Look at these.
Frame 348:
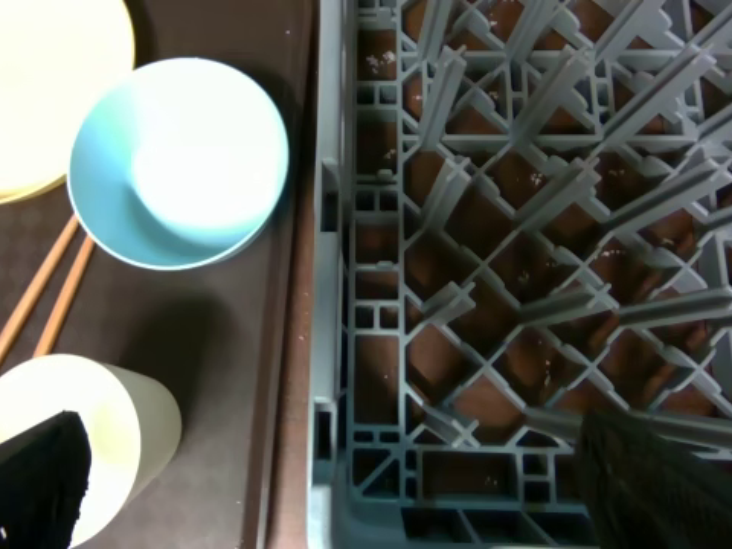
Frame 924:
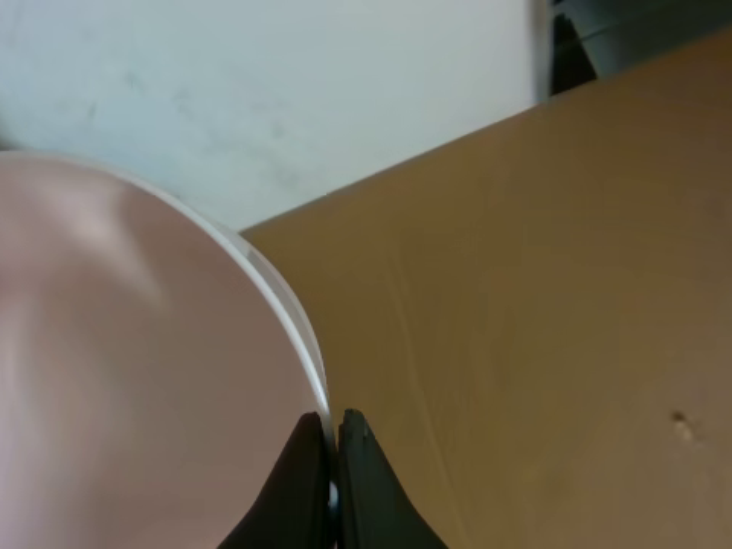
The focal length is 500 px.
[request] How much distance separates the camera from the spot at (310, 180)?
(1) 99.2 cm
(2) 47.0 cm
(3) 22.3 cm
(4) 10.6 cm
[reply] (2) 47.0 cm
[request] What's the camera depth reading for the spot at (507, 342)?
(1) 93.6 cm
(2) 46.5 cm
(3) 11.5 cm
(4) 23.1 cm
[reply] (2) 46.5 cm
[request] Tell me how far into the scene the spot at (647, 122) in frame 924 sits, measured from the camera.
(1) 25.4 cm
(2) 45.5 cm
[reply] (2) 45.5 cm
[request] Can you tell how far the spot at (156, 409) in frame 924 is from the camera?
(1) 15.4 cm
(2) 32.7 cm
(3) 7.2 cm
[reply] (1) 15.4 cm
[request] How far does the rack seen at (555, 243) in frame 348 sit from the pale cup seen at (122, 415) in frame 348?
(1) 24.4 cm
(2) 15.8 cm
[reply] (1) 24.4 cm
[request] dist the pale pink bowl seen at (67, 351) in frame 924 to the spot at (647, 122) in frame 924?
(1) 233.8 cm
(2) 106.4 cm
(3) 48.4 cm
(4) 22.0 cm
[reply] (3) 48.4 cm
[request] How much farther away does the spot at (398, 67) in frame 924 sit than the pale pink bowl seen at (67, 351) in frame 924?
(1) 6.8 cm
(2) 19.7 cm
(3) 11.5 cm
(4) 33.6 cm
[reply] (2) 19.7 cm
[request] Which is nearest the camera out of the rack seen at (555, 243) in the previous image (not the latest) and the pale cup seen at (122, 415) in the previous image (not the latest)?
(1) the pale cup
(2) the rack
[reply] (1) the pale cup
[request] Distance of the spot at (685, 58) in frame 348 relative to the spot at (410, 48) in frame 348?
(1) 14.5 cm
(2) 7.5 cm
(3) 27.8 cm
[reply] (1) 14.5 cm
